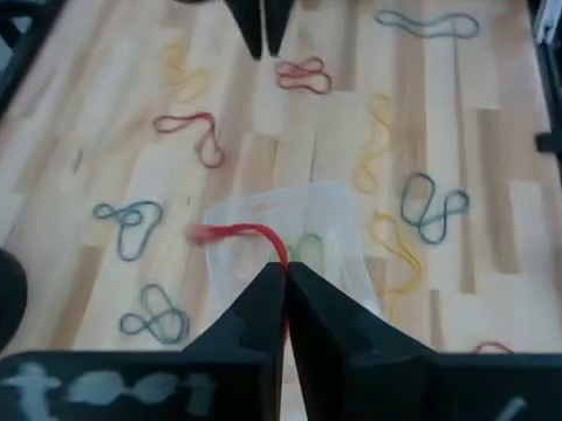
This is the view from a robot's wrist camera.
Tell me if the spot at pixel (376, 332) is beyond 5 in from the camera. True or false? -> false
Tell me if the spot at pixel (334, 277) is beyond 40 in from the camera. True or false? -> false
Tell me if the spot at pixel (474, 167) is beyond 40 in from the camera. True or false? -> false
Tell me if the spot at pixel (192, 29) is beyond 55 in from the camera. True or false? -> false
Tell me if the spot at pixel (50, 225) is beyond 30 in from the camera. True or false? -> false
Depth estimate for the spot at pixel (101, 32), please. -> Somewhere near 0.585 m.
